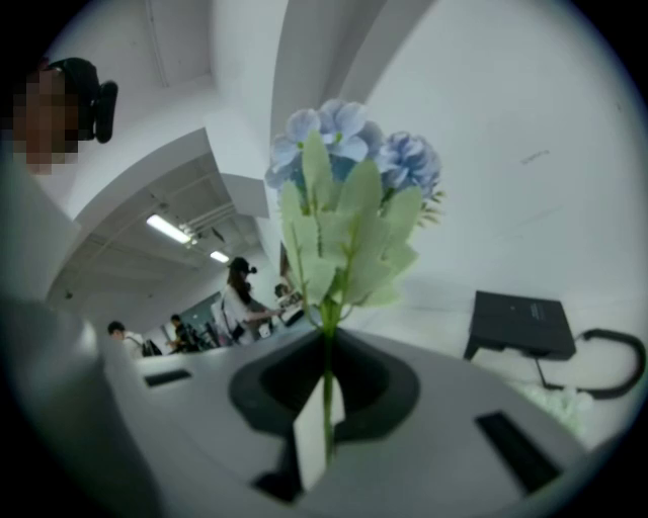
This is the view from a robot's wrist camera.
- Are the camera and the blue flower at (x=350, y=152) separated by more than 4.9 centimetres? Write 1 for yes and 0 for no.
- 1
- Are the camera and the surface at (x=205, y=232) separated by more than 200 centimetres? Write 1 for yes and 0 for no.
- 1
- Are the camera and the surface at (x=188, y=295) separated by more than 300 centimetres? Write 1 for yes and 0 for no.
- 1
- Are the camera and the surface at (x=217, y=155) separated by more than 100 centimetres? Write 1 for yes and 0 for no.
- 0
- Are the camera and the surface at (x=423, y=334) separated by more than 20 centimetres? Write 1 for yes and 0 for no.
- 1
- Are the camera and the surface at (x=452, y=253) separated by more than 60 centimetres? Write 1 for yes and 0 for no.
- 0
